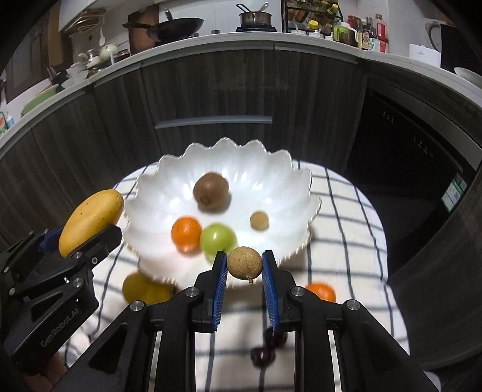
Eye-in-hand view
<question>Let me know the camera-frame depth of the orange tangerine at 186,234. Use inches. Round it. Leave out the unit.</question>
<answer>9</answer>
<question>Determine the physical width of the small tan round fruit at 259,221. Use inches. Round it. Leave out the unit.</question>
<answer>1</answer>
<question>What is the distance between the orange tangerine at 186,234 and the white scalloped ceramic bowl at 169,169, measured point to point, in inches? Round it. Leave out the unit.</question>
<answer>6</answer>
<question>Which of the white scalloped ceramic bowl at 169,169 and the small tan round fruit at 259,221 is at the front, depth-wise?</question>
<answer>small tan round fruit</answer>
